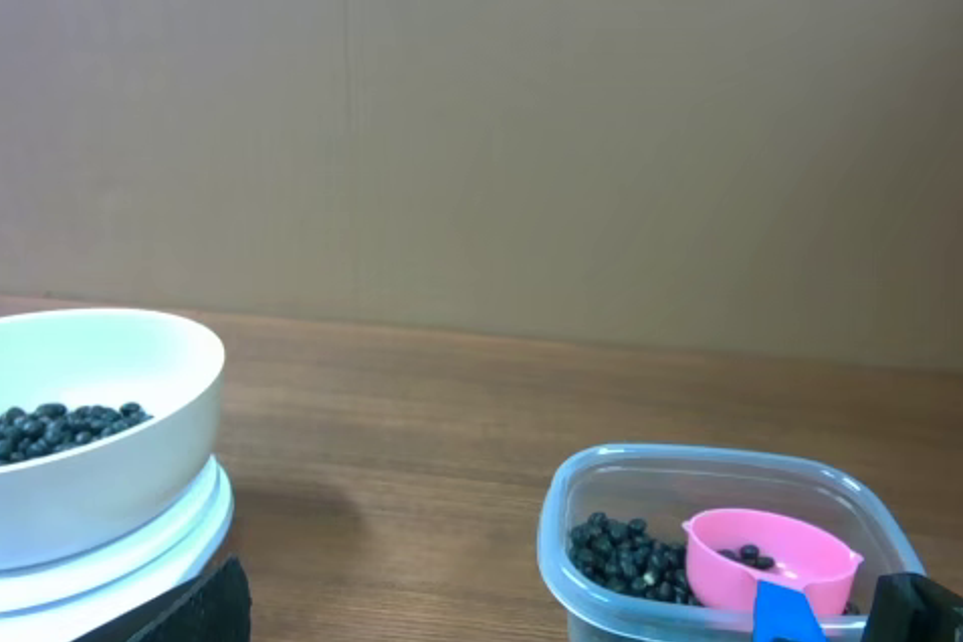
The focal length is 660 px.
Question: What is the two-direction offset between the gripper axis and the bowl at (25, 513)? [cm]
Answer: 21.2cm to the left and 8.7cm down.

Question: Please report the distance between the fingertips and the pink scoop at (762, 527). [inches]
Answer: 10.0in.

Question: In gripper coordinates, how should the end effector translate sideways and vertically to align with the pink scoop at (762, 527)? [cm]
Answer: 9.5cm to the right and 13.9cm down.

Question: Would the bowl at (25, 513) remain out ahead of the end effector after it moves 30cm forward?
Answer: No.

